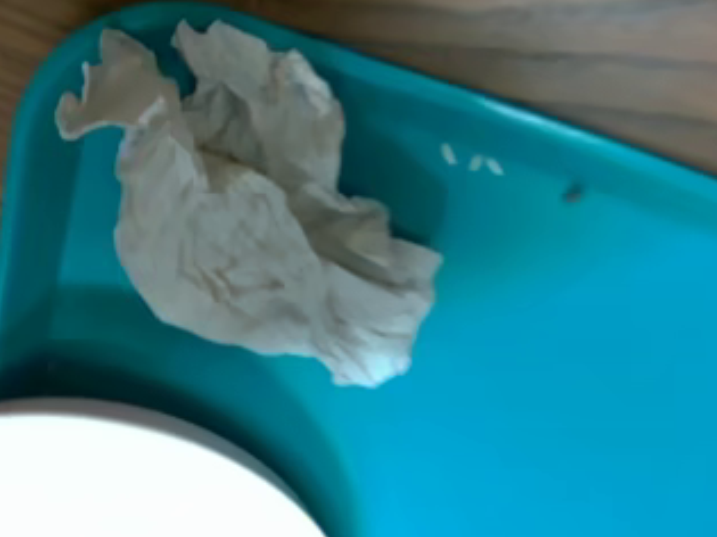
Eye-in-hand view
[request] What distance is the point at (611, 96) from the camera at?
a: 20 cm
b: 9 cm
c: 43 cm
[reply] a
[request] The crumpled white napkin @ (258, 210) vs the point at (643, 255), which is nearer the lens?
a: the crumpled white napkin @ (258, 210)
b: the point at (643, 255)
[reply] a
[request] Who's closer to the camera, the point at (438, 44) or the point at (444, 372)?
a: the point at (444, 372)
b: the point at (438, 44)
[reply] b
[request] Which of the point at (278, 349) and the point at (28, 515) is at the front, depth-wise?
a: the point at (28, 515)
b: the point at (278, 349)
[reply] b
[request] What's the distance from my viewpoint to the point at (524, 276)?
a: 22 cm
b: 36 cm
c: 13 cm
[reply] a
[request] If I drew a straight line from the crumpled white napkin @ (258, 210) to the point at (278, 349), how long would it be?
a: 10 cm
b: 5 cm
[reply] b
